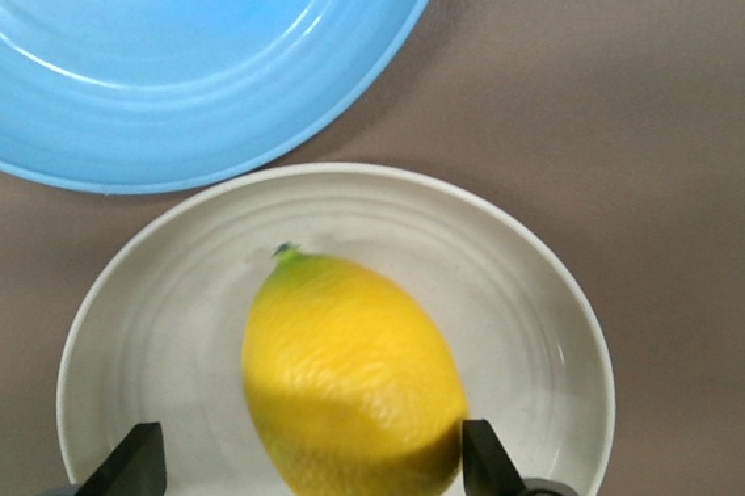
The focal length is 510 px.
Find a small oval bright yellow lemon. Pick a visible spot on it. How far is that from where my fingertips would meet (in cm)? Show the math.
Where the fingertips would meet: at (314, 428), depth ≈ 16.4 cm
Small oval bright yellow lemon: at (352, 385), depth ≈ 13.9 cm
Ahead = object depth − fingertip depth = 13.9 − 16.4 = -2.5 cm
Right of the fingertips ≈ 1.2 cm
Down from the fingertips ≈ -2.1 cm
Straight-line distance = √(ahead² + right² + down²) = √((-2.5)² + 1.2² + (-2.1)²) = 3.5 cm
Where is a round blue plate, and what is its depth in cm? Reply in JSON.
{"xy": [175, 45], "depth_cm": 15.8}
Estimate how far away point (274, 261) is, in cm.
17.2
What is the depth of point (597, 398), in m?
0.17
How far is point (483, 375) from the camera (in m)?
0.18
